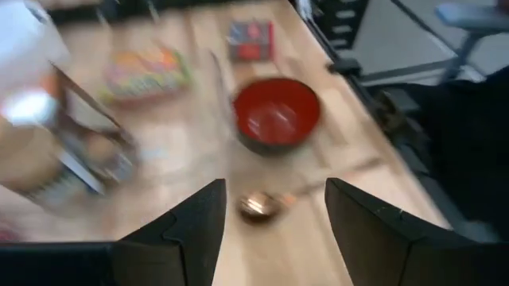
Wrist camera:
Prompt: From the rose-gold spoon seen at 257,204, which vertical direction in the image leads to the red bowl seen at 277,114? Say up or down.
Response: Up.

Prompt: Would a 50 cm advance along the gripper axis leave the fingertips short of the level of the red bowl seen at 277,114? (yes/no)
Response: No.

